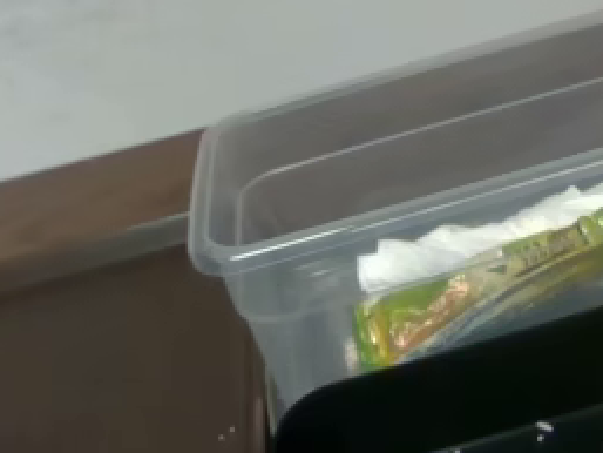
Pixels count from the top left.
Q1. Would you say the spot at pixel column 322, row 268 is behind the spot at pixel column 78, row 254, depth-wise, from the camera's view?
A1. nope

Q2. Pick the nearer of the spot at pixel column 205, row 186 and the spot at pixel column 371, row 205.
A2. spot at pixel column 205, row 186

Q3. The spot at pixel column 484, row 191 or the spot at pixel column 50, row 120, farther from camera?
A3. spot at pixel column 50, row 120

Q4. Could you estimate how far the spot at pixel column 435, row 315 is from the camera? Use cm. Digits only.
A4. 30.6

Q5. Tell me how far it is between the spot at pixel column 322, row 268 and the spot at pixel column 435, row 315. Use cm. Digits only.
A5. 6.6

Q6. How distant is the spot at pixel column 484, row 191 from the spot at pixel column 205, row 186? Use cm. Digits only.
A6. 11.4

